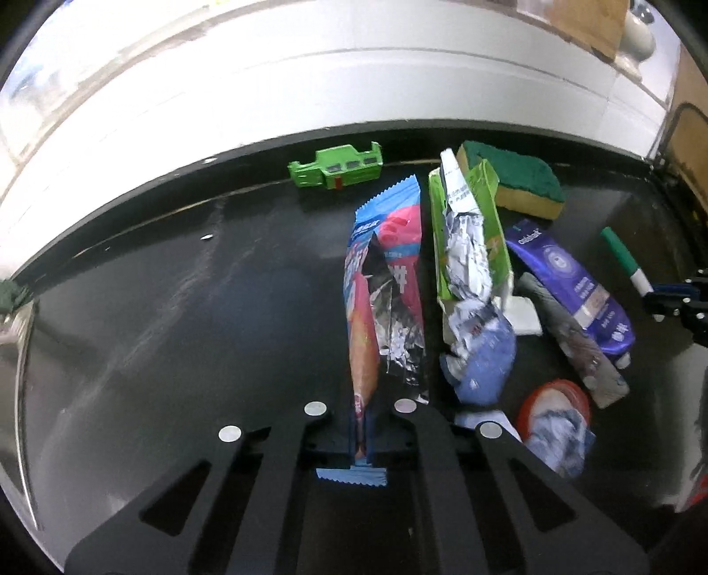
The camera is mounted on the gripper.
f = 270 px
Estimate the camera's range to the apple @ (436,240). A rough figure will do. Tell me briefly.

I'd need a view that shows the apple, and this one doesn't.

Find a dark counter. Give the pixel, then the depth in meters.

(176,309), 0.19 metres

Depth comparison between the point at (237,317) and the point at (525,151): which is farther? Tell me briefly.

The point at (525,151) sits farther back.

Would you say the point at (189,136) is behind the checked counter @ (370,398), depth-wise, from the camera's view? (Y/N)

I don't see any checked counter in this image.

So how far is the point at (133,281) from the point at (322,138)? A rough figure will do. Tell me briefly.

Roughly 0.23 metres in a straight line.

